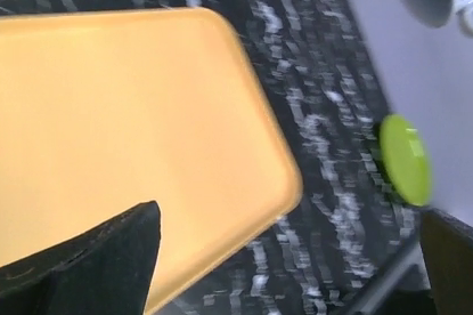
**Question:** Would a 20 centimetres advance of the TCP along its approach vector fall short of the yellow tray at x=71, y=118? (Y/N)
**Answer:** N.

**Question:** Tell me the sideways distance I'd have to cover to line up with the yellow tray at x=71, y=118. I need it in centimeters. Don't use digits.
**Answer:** Sixteen centimetres left.

